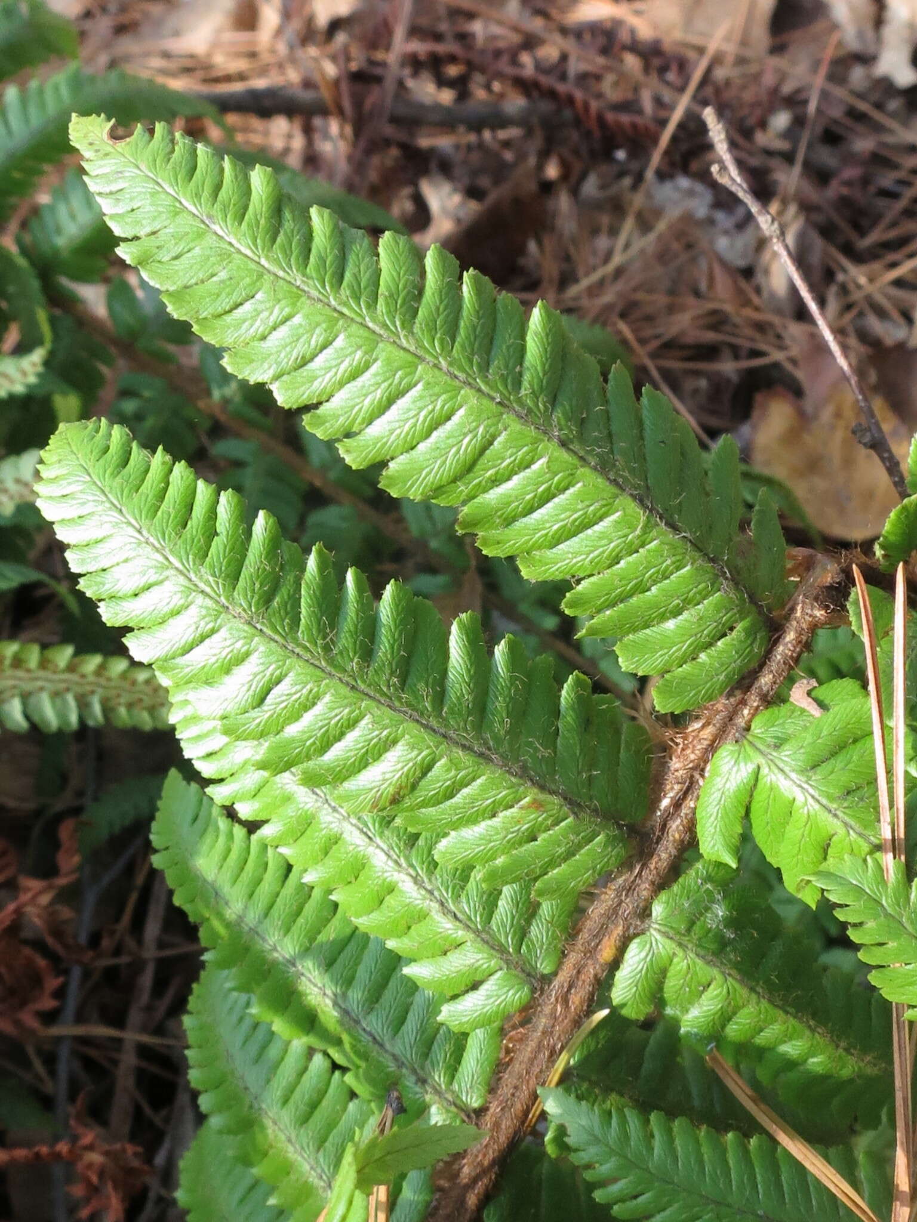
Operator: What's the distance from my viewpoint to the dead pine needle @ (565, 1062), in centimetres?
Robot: 14.7 cm
